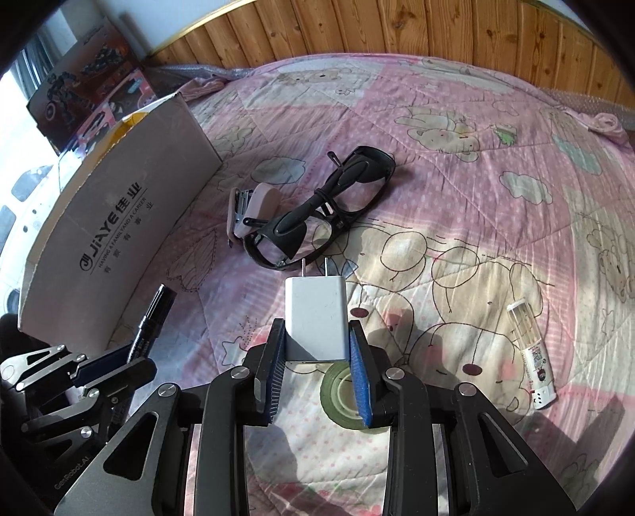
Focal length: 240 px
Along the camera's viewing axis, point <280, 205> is 22.1 centimeters out.
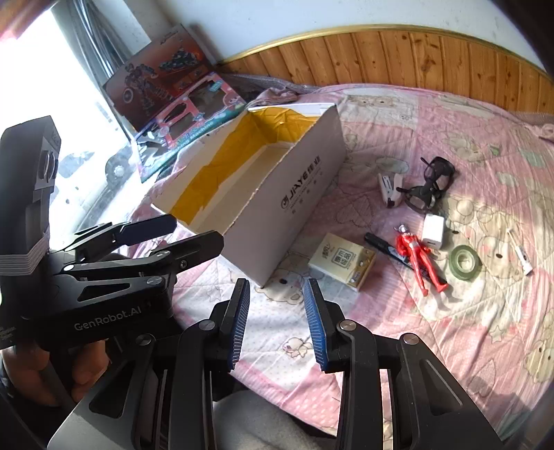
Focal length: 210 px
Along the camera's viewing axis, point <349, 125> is 46.0 centimeters out.
